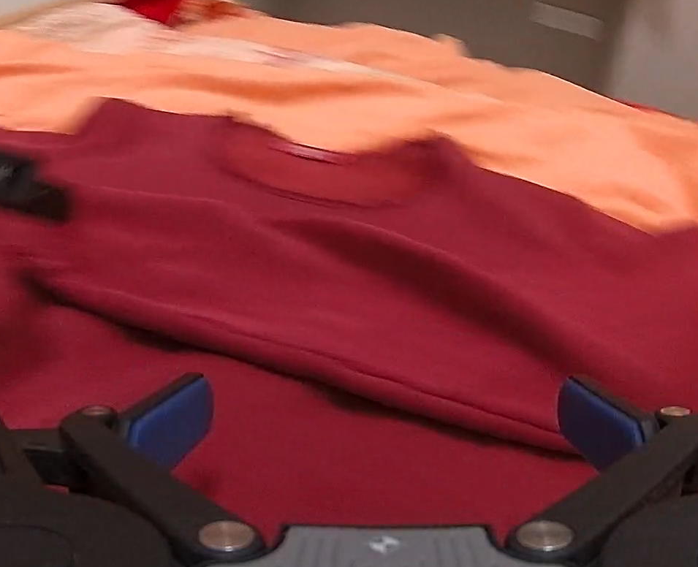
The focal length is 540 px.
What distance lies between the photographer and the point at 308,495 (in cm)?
16.7

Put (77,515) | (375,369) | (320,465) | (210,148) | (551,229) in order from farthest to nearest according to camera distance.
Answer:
(210,148) → (551,229) → (375,369) → (320,465) → (77,515)

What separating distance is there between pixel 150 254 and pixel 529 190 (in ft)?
0.725

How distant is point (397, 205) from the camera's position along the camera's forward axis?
32.2cm

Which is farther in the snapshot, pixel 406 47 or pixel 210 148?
pixel 406 47

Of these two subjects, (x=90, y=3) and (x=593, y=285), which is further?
(x=90, y=3)

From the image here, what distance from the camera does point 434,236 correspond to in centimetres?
29.7

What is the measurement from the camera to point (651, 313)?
23.6 centimetres

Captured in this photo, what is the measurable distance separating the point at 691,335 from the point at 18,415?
29.4 cm

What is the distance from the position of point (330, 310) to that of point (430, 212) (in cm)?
11.6

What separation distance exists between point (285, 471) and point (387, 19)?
2170 millimetres

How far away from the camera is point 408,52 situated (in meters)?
1.003

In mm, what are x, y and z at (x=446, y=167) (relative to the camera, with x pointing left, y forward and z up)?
(-60, 330, 72)

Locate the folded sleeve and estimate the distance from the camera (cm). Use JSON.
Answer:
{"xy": [379, 302], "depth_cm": 23.7}

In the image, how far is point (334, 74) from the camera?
51.8 centimetres

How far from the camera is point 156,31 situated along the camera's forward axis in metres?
0.845

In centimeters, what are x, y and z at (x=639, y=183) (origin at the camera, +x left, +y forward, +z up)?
(-23.2, 38.7, 7.8)

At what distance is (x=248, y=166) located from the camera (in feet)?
1.139
